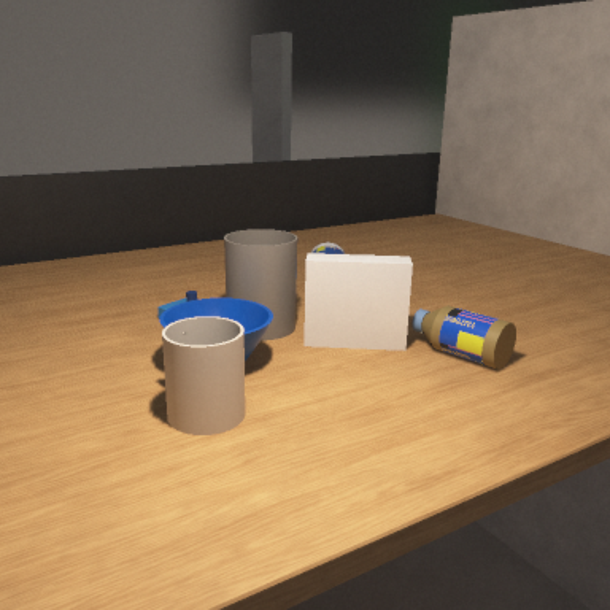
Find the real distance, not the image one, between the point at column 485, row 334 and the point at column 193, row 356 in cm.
35.1
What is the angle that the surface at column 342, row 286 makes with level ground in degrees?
90
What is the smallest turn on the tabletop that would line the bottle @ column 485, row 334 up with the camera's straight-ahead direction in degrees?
48
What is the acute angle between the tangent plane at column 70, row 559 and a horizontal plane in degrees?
0
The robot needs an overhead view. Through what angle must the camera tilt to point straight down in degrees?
70
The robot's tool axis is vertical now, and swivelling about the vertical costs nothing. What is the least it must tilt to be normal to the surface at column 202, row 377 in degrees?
90
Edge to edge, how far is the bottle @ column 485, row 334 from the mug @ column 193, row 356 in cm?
26.2
